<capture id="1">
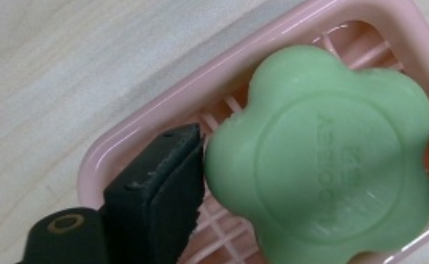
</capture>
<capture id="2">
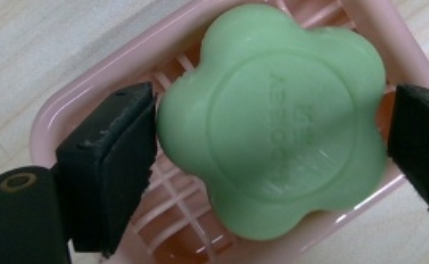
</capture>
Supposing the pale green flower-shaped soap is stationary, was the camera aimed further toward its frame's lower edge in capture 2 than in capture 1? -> yes
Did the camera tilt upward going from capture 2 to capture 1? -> yes
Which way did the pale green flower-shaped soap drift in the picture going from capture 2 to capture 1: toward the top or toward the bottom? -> toward the bottom
